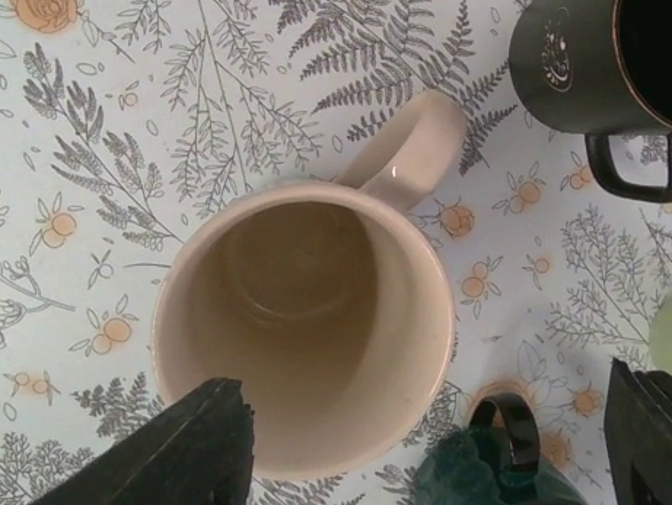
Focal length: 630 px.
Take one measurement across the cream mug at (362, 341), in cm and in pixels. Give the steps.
True span: about 8.8 cm
Edges: (274, 188), (412, 427)
Apparent span = sqrt((412 - 274)^2 + (427 - 188)^2) = 276 px
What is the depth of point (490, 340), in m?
0.355
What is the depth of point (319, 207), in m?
0.317
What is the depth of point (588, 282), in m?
0.367
